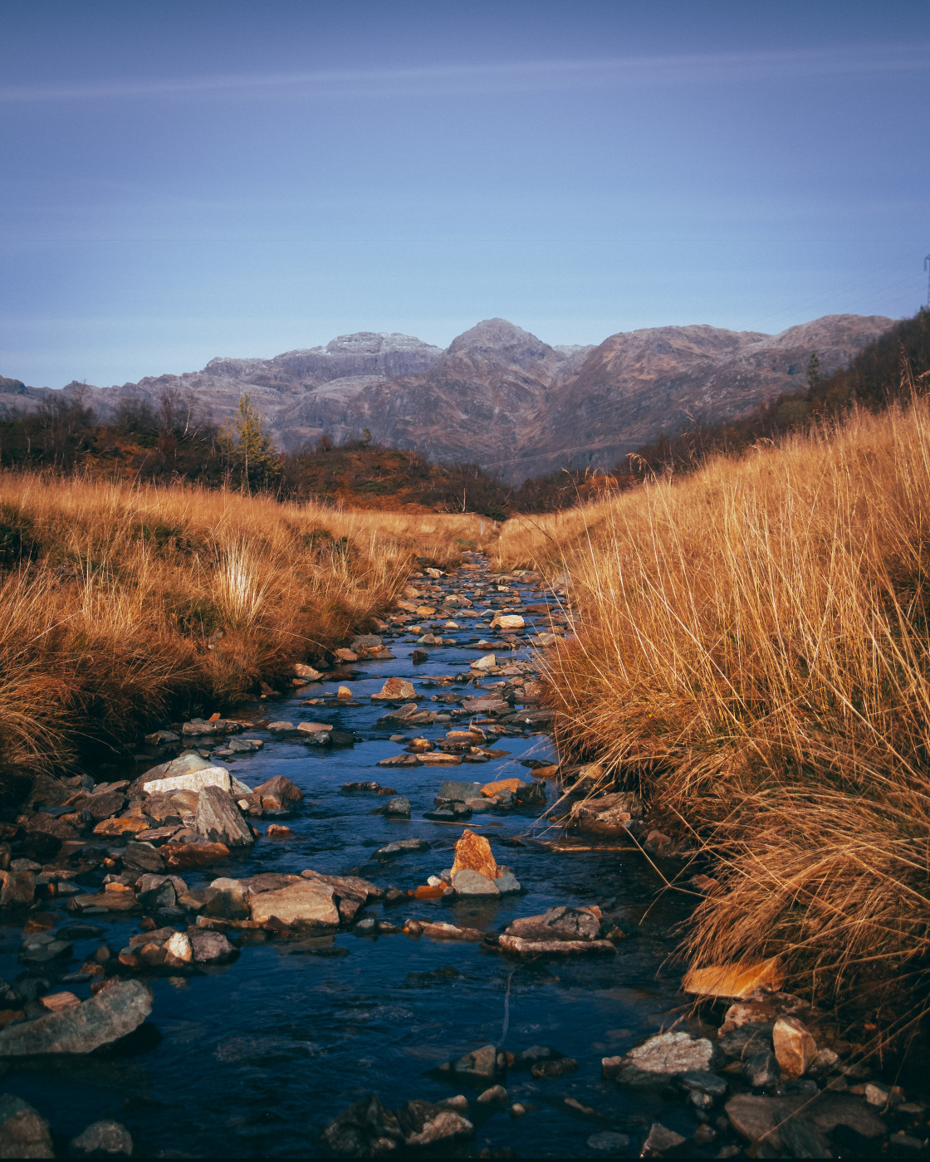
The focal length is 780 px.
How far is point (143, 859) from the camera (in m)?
3.475
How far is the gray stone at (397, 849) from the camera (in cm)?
365.6
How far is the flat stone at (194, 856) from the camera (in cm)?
356.4
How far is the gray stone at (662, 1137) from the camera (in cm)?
186.8
